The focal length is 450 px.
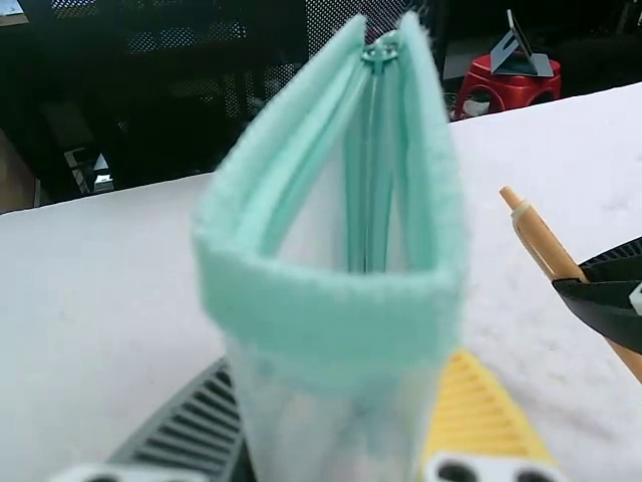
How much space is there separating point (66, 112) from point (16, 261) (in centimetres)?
140.0

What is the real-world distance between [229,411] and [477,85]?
193.1 cm

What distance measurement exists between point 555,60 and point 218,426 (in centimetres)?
203.6

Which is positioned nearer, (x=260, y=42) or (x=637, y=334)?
(x=637, y=334)

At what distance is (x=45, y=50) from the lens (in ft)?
1.575

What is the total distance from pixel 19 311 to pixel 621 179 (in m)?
0.536

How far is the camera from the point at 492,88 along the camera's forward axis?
69.29 inches

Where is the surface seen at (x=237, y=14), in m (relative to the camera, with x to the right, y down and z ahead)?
(-0.091, -0.247, 0.491)

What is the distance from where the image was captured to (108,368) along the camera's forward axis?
0.290m

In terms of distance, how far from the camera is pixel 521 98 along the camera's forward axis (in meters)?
1.707

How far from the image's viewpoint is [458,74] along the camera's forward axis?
7.520 feet

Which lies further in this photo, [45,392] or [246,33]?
[246,33]

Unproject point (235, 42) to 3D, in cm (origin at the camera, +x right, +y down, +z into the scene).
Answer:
(-9.9, -23.0, 52.2)

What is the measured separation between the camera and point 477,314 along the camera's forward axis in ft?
1.028

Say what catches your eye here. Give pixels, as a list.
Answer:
- zip slider [378,53]

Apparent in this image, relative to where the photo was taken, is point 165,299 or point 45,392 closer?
point 45,392

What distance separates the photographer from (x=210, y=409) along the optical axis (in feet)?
0.398

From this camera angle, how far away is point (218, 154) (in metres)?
0.643
